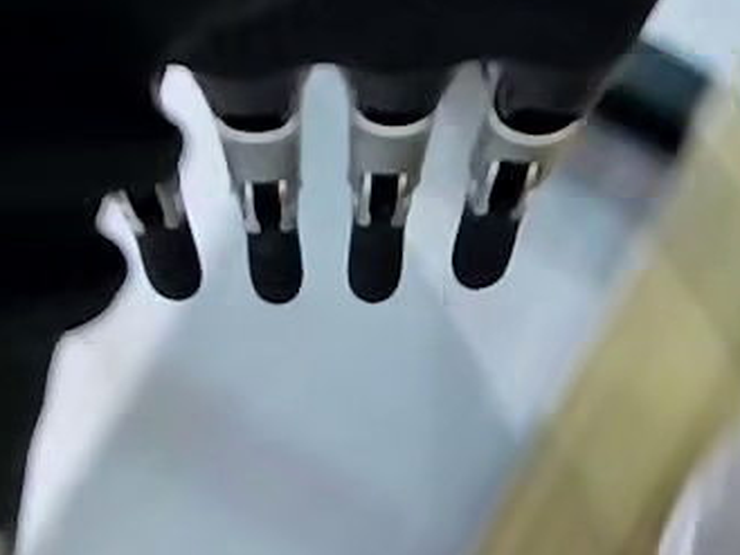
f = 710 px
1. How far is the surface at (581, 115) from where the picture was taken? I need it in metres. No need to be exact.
0.12 m from the camera.
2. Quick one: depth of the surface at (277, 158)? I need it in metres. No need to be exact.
About 0.14 m from the camera.
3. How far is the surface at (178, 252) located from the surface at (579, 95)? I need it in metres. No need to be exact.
Looks like 0.10 m.
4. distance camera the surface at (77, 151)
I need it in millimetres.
The surface at (77, 151) sits about 56 mm away.
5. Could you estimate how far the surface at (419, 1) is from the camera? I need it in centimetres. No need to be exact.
About 7 cm from the camera.
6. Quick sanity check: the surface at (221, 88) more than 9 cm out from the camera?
yes
